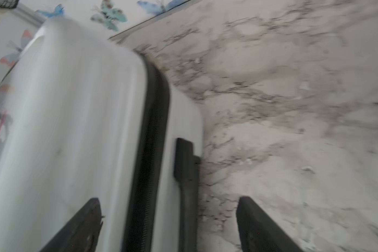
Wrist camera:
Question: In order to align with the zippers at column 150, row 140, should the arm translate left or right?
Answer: Left.

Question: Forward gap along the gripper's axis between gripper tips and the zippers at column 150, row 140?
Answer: 3.7 in.

